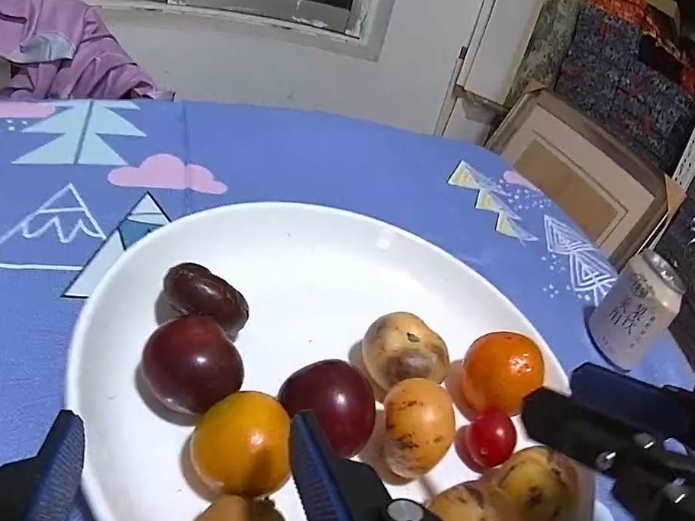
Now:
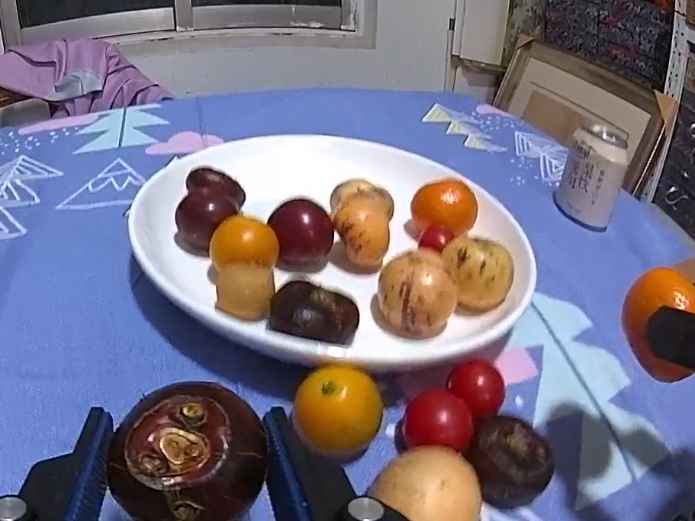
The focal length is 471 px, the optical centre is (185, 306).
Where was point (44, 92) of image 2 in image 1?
[7, 51]
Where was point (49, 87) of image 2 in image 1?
[13, 46]
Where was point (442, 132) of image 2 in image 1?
[471, 205]
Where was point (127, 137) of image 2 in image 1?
[87, 149]
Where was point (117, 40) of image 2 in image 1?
[99, 3]
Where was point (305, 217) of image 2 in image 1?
[340, 398]
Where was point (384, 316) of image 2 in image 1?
out of view
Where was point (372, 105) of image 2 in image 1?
[393, 151]
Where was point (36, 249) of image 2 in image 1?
out of view
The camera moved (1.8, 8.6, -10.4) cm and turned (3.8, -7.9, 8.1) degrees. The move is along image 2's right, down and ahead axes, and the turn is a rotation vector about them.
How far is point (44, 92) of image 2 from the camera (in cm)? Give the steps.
In image 1: (7, 51)
Lens distortion: too large to triangulate
Depth by eye ≈ 98.5 cm
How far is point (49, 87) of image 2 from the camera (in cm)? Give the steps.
In image 1: (13, 46)
Lens distortion: too large to triangulate
Depth by eye ≈ 98.2 cm
